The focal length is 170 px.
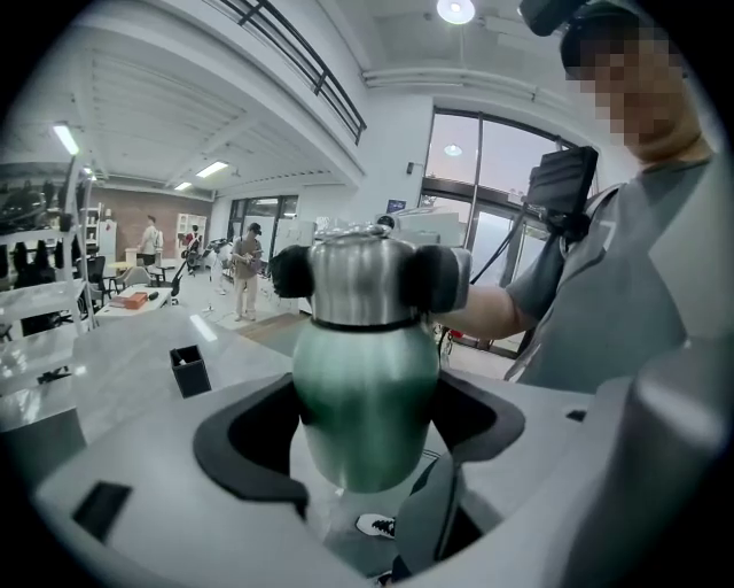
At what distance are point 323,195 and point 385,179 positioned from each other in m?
1.271

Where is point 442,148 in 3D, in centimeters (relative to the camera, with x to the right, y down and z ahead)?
(143.3, -262.9, 249.3)

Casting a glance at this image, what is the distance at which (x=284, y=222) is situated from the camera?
304.2cm

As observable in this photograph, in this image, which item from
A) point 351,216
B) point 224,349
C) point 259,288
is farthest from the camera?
point 259,288

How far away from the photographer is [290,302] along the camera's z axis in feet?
10.553

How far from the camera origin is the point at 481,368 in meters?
2.163

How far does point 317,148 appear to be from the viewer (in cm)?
171.4

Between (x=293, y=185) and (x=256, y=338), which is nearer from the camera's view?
(x=256, y=338)

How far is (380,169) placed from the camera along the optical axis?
106.50 inches

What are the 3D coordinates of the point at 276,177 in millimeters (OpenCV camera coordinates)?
(-2059, -2689, 3396)

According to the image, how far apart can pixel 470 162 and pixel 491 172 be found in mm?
406

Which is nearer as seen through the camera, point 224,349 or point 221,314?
point 224,349

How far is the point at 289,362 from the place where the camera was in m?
0.607

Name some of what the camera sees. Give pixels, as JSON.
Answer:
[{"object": "green travel cup", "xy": [365, 373]}]

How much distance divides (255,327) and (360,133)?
3987 millimetres

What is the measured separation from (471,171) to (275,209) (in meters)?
4.433

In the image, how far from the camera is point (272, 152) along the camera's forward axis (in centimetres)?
224.3

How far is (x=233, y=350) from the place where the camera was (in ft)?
1.854
